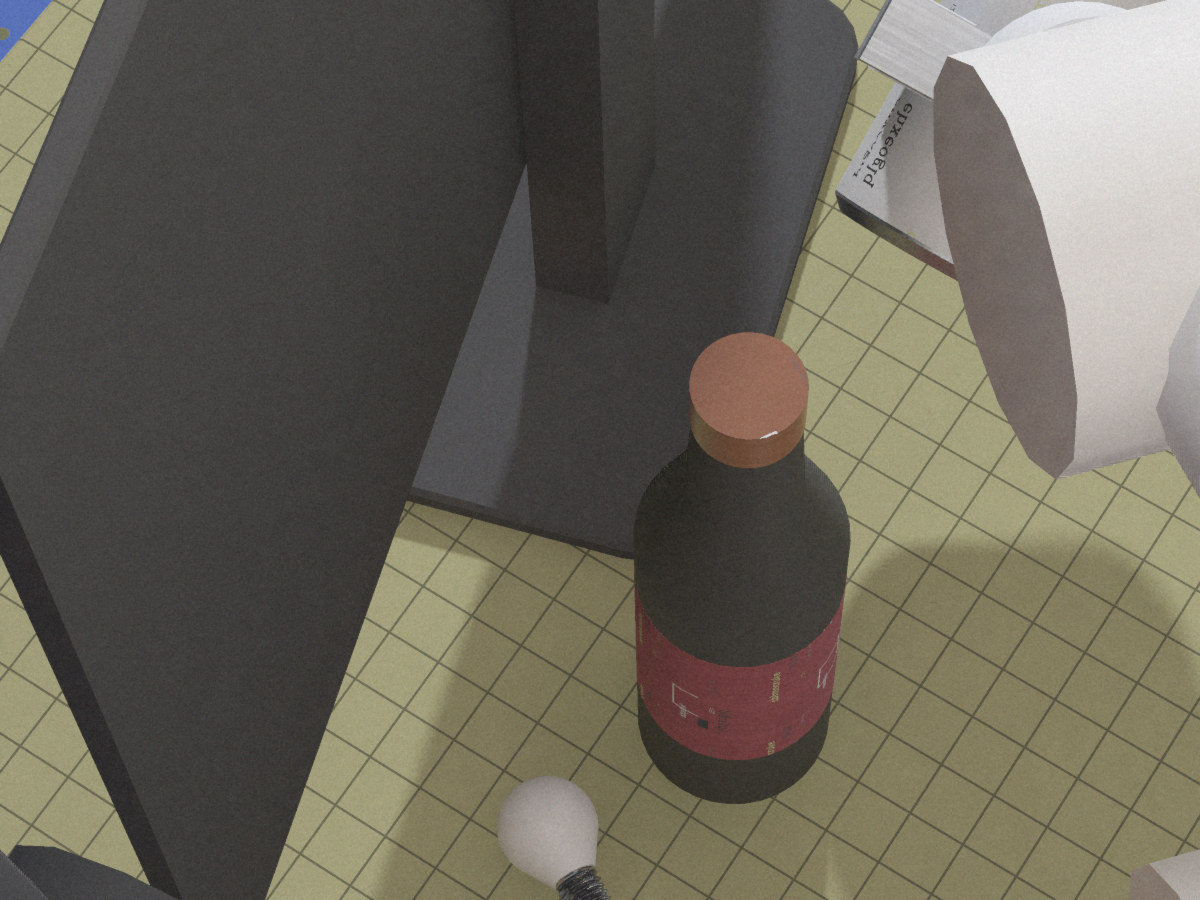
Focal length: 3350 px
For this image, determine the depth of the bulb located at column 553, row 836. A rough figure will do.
Approx. 100 cm
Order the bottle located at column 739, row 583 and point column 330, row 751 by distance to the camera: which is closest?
The bottle located at column 739, row 583
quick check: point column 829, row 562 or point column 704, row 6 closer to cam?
Point column 829, row 562
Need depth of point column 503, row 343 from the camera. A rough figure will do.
Approx. 109 cm
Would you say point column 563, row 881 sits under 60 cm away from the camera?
No
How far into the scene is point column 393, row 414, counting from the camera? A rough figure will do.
Approx. 94 cm
